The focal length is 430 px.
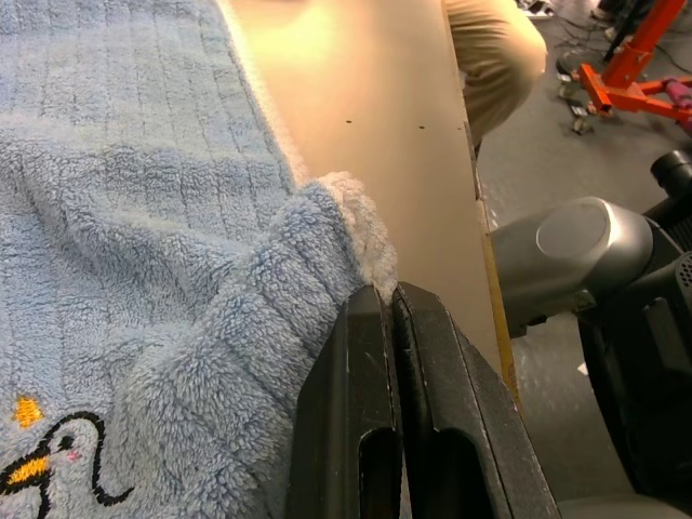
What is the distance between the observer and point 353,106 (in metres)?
0.215

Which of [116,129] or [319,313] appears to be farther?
[116,129]

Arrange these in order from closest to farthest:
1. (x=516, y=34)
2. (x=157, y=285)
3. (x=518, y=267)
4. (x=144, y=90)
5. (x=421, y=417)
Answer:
(x=421, y=417)
(x=157, y=285)
(x=144, y=90)
(x=518, y=267)
(x=516, y=34)

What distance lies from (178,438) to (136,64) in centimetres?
17.8

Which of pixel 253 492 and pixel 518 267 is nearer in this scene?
pixel 253 492

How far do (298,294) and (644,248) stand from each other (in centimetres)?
31.7

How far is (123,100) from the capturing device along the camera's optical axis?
17.3 centimetres

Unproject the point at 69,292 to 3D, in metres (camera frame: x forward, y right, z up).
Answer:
(0.121, -0.079, -0.009)

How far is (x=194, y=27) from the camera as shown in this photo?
23.2 centimetres

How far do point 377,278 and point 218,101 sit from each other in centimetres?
13.5

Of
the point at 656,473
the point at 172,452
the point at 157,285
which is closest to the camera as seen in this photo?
the point at 172,452

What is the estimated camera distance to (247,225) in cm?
12.4

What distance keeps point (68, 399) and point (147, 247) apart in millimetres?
47

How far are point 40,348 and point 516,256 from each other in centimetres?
35.3

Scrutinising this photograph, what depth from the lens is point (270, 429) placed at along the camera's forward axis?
0.085 metres

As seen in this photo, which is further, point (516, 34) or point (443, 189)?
point (516, 34)

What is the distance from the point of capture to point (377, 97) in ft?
0.734

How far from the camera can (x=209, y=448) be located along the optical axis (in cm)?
8.5

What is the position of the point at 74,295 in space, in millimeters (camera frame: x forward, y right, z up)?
(121, -78, -10)

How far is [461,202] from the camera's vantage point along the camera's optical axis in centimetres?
17.8

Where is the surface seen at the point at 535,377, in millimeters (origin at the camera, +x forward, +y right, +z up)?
(916, 412, -253)

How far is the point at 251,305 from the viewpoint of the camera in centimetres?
9.6

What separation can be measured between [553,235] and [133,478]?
0.344m
